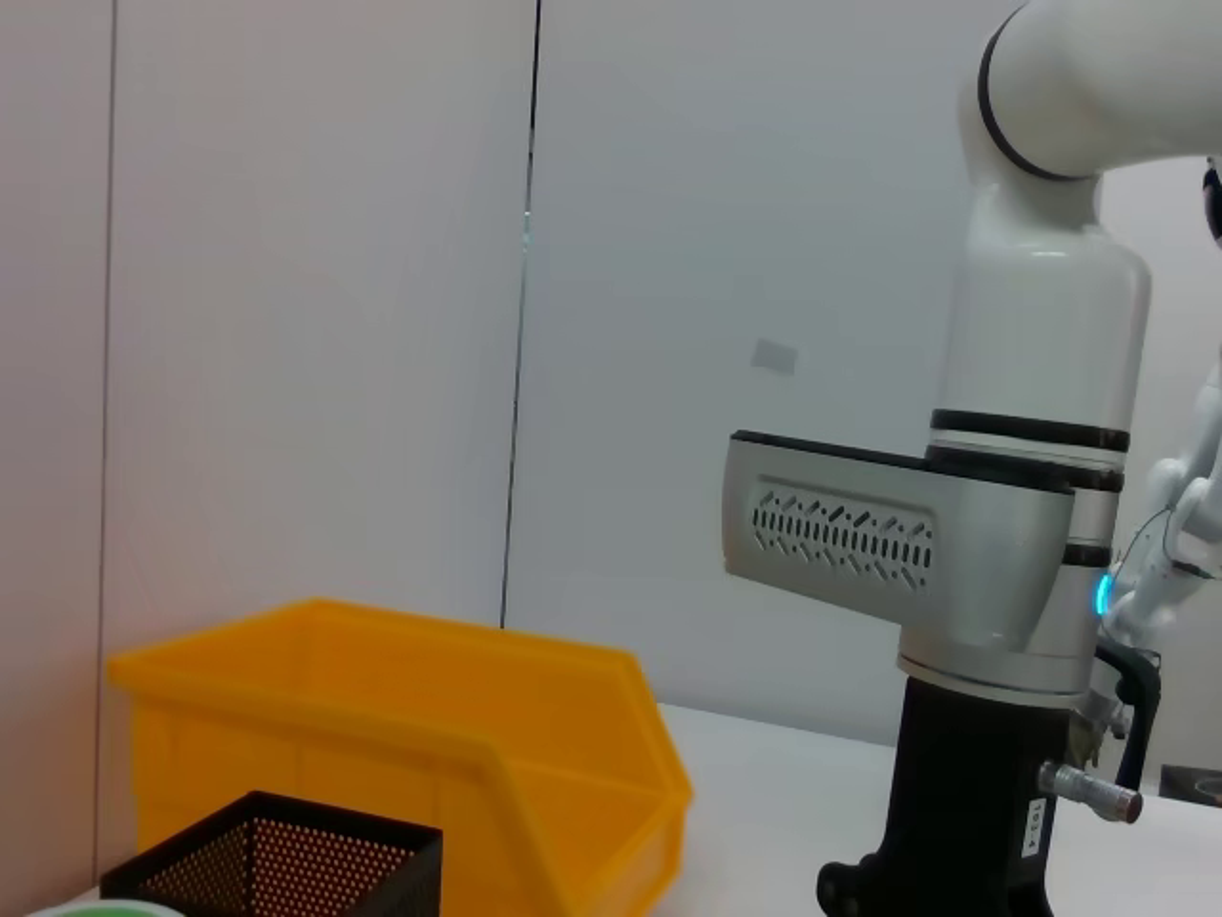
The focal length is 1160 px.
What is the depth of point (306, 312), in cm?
65.0
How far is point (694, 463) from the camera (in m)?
0.855
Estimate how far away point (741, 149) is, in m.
0.829
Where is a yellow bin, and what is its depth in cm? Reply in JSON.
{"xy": [312, 669], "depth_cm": 59.6}
